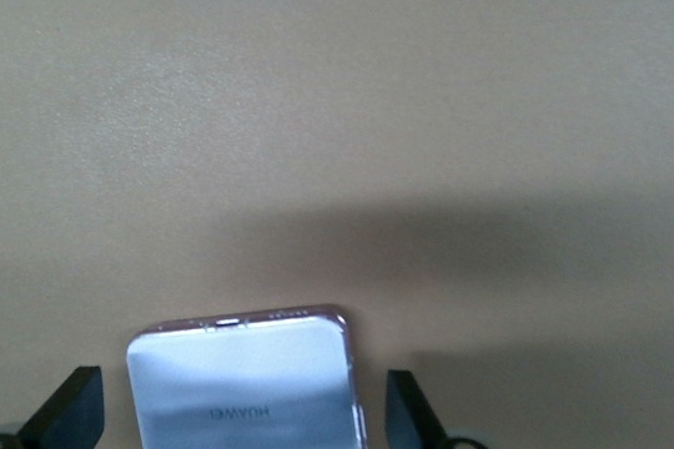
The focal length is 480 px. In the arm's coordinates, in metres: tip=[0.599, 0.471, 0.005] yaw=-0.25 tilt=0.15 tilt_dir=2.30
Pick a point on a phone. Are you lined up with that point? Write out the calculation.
Phone: pixel (247, 403)
Spot straight below the gripper: (249, 382)
Error right in the picture ≈ 0.000 m
Error up in the picture ≈ -0.006 m
Picture right, in the arm's axes = (cos(yaw), sin(yaw)) = (cos(-0.25), sin(-0.25)) = (0.969, -0.247)
Picture up, in the arm's axes = (-sin(yaw), cos(yaw)) = (0.247, 0.969)
Move = error right · picture right + error up · picture up = 0.000 · (0.969, -0.247) + (-0.006) · (0.247, 0.969) = (-0.001, -0.006) m
Target = tip + move = (0.599, 0.471) + (-0.001, -0.006) = (0.598, 0.465) m
Length of the move = √((-0.001)² + (-0.006)²) = 0.006 m
Lined up (within 0.02 m)? 0.006 < 0.02, so yes
